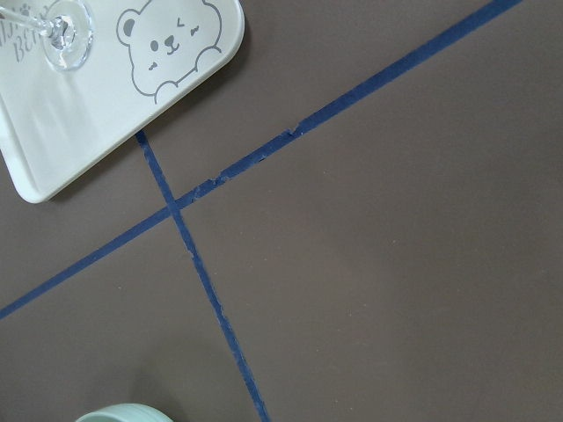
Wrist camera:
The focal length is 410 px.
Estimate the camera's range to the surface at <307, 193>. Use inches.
12.3 in
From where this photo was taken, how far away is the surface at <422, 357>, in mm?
288 mm
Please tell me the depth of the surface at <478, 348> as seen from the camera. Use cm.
27.2 cm
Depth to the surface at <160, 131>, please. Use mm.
364 mm
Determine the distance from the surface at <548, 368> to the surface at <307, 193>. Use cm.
19.6 cm
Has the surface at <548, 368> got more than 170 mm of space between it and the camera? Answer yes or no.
Yes
